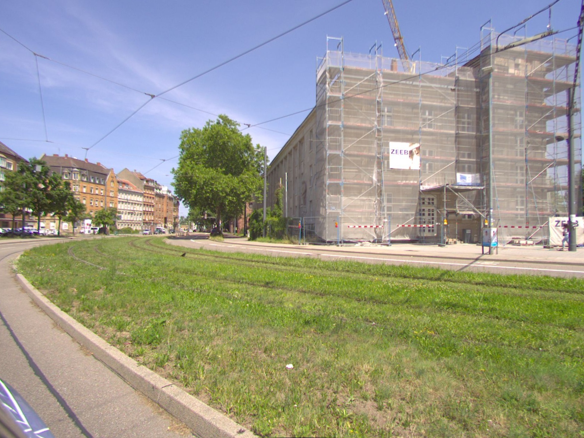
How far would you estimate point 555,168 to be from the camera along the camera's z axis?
89.5 ft

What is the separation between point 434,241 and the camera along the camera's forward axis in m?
27.2

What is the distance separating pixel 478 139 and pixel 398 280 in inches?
961

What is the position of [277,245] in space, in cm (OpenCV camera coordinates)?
(-113, 203, 2874)

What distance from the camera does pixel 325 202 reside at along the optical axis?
25377 millimetres

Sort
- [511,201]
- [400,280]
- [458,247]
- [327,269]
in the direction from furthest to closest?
[511,201] > [458,247] > [327,269] > [400,280]

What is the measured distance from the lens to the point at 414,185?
26.8 metres

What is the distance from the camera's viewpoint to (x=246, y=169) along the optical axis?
57667 mm

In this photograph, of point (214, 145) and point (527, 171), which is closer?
point (527, 171)

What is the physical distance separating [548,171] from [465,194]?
19.7 ft

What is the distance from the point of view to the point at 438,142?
2886 centimetres

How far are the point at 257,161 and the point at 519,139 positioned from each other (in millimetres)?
35258

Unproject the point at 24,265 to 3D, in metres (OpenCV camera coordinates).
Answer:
(-9.45, 1.59, 13.12)

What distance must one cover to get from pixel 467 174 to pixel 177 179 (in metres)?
35.5

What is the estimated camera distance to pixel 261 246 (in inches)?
1113

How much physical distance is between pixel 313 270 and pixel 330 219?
60.0ft

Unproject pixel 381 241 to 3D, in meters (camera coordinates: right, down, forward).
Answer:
(6.82, 1.69, 27.54)

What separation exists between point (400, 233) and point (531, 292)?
804 inches

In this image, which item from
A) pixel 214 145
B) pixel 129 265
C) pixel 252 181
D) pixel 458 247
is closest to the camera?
pixel 129 265

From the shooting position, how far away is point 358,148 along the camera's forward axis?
27.5 meters

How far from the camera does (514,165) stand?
28411 mm

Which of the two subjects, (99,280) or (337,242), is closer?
(99,280)

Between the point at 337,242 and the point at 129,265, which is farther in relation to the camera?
the point at 337,242
